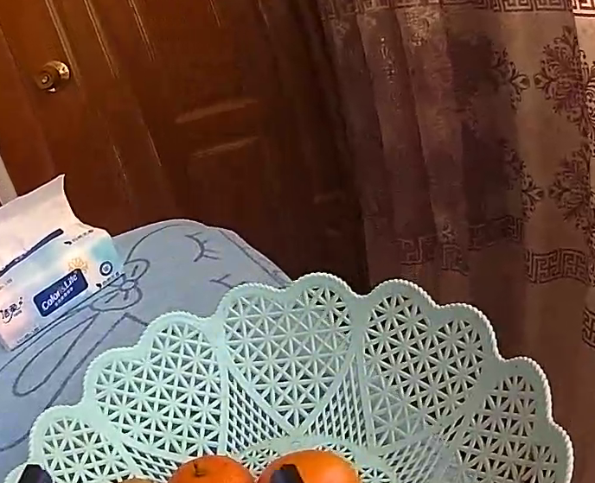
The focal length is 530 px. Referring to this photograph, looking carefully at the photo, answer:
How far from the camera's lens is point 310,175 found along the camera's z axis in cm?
121.3

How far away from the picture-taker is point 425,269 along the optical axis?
861mm

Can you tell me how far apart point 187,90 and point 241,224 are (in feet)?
1.089

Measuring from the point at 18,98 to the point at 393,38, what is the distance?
0.824m

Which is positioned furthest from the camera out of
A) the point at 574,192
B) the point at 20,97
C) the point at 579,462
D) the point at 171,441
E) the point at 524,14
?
the point at 20,97

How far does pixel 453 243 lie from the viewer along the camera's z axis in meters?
0.800

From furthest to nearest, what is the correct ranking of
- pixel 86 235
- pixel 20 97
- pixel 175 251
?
pixel 20 97 > pixel 175 251 > pixel 86 235

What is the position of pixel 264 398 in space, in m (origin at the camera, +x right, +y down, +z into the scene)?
(-0.015, 0.078, 0.257)

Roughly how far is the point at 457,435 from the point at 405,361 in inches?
1.82

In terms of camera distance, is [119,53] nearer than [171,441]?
No

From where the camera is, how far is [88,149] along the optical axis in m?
1.126

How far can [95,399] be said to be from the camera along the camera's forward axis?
0.229 metres

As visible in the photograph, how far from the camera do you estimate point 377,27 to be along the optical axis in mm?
735

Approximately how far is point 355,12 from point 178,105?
50.5 centimetres

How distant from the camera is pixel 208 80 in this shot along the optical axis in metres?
1.112

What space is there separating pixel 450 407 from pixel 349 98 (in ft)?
2.519

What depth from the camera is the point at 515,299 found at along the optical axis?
0.842 m

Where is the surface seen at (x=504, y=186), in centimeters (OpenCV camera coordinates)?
(32.3, -9.5, 77.8)

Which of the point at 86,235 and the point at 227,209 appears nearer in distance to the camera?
the point at 86,235

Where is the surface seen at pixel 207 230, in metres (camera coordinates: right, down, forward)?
(-0.087, -0.011, 0.511)

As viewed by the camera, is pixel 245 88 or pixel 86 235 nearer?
pixel 86 235

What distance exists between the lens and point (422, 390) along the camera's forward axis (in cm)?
23.3

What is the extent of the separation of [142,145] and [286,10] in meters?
0.441
